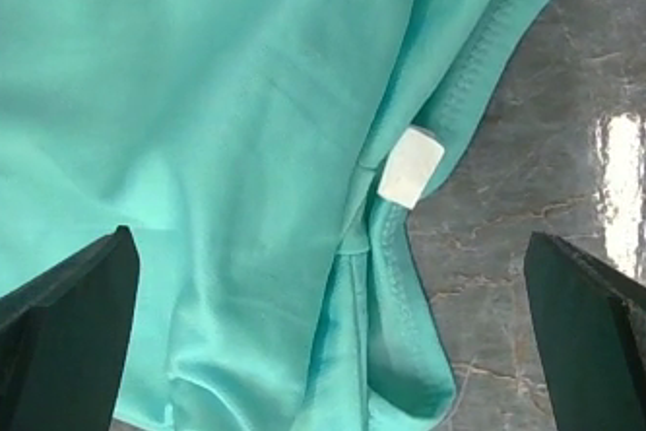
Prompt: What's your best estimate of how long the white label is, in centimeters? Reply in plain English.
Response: I'd guess 2.7 centimetres.

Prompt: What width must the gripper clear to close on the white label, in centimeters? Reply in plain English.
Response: Just about 1.6 centimetres.

